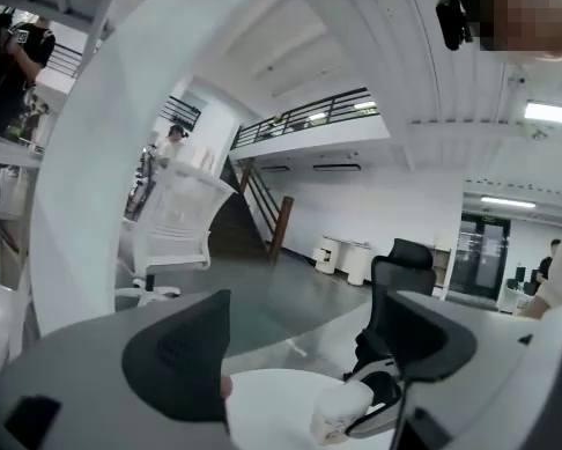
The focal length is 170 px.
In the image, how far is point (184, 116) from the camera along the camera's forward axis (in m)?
4.732

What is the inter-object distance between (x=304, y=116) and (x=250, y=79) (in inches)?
99.29

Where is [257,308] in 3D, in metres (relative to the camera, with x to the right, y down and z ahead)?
(-0.218, 0.730, 1.488)

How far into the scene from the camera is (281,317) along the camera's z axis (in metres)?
1.436

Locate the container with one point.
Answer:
(339, 419)

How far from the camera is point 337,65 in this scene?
9.492 ft

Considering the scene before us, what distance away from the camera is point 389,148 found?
2.666 m

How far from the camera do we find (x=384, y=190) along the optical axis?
3.161 metres

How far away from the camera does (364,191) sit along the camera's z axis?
11.256 ft

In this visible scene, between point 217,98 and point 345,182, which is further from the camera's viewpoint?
point 217,98

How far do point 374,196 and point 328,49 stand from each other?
337.4 centimetres

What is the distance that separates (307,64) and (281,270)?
4.655m

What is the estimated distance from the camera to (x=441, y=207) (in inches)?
94.95

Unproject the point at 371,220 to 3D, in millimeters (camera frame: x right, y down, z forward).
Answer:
(1828, -72, 3238)

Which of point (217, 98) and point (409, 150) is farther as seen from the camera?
point (217, 98)

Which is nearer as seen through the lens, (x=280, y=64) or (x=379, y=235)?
(x=379, y=235)

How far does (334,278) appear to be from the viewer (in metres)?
3.289

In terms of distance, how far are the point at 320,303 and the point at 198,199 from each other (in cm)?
171.4
